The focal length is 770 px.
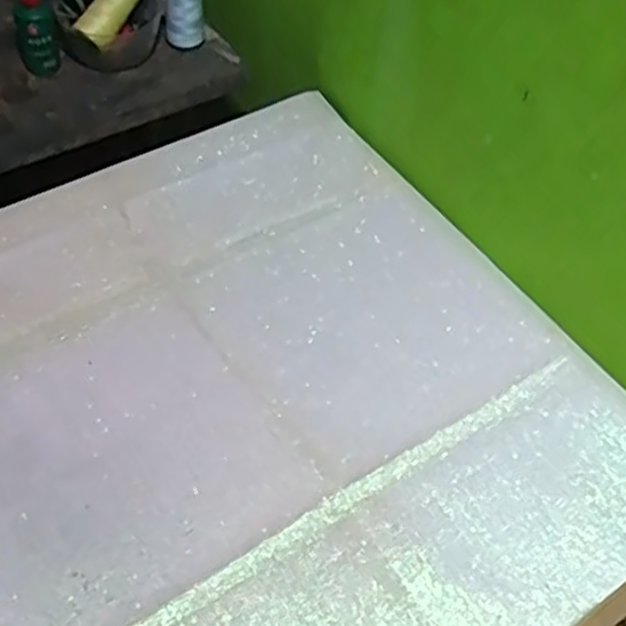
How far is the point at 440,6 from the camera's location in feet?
2.379

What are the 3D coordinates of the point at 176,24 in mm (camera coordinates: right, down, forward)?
(-166, -349, 947)

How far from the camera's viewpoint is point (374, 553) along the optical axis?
22.96 inches

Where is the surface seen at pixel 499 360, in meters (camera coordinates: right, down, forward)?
(0.169, 0.044, 0.712)

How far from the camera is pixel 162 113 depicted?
930mm

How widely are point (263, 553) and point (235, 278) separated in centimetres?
27.6

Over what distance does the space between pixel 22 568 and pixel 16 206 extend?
0.382 metres

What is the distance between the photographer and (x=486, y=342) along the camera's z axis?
725mm

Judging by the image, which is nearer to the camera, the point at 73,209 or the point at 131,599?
the point at 131,599

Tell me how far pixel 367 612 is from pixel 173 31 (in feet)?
2.375

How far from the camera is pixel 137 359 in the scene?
682mm

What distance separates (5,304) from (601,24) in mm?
541

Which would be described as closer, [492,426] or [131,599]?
[131,599]

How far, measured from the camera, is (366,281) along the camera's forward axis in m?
0.756

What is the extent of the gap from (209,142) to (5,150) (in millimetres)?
230

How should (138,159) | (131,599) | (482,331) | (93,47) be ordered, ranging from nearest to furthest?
1. (131,599)
2. (482,331)
3. (138,159)
4. (93,47)

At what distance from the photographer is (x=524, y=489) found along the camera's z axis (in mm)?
634

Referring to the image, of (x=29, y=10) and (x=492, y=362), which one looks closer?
(x=492, y=362)

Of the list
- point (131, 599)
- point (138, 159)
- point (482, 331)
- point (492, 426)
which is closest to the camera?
point (131, 599)

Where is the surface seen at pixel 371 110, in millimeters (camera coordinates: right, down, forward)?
(62, -218, 854)

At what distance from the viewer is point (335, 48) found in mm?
879

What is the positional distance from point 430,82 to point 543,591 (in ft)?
1.558

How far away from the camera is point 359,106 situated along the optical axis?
34.14 inches
